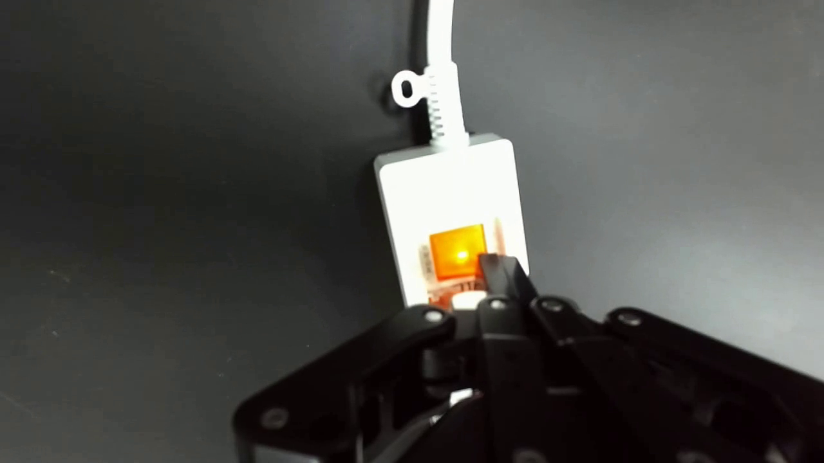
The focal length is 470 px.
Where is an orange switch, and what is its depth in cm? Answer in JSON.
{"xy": [457, 251], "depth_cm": 17.7}
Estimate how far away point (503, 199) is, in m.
0.17
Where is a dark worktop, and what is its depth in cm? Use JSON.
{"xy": [194, 212], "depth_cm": 19.5}
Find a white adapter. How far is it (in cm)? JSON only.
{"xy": [447, 187], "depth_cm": 17.1}
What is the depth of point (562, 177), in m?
0.21
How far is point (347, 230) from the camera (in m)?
0.20
